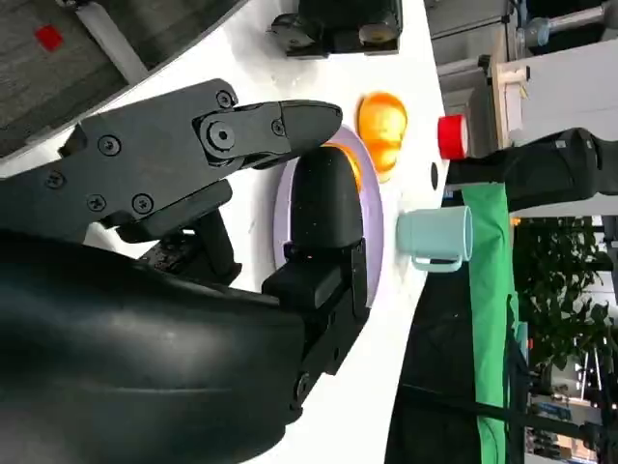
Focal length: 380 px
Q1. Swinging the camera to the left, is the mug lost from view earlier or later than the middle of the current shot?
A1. earlier

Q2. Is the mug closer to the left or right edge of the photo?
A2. right

